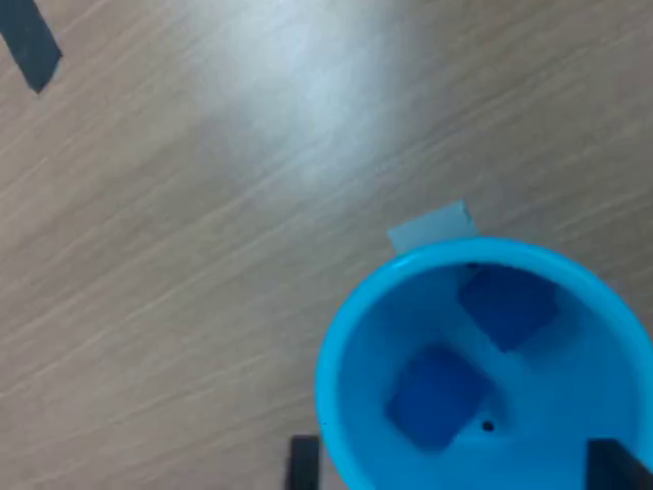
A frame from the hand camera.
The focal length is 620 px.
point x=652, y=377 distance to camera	170 mm
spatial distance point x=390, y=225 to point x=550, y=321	72 mm
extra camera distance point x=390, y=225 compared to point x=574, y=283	87 mm
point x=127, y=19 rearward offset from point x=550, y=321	46 mm
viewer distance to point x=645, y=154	232 mm
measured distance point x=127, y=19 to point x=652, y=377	243 mm
